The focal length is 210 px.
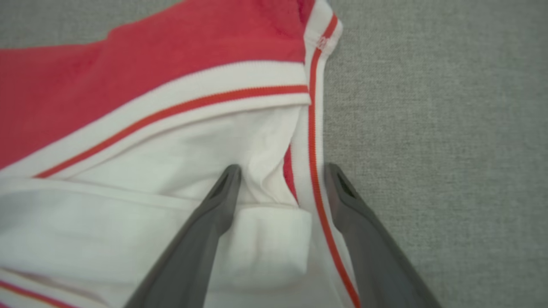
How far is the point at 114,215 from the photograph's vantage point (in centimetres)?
9.3

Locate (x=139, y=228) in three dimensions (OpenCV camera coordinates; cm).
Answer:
(-5.9, 3.3, 9.3)

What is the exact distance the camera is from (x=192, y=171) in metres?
0.09

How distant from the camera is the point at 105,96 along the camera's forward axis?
0.300 ft

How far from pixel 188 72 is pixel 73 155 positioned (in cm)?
6.6

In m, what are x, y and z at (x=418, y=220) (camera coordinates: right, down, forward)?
(0.066, 0.031, 0.094)

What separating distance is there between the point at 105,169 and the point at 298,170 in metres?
0.09

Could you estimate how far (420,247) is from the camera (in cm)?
9.3

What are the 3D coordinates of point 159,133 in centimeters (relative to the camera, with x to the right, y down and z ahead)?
(-4.7, -0.8, 8.7)

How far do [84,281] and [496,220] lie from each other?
194 mm

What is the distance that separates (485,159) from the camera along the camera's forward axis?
0.320 ft

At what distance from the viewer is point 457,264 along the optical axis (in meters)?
0.09

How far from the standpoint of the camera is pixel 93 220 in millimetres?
93

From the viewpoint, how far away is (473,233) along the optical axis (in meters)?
0.09

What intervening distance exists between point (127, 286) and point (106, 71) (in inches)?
3.85

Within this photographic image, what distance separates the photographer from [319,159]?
0.10 m

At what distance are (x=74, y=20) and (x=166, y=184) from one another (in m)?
0.11

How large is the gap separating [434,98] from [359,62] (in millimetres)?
41
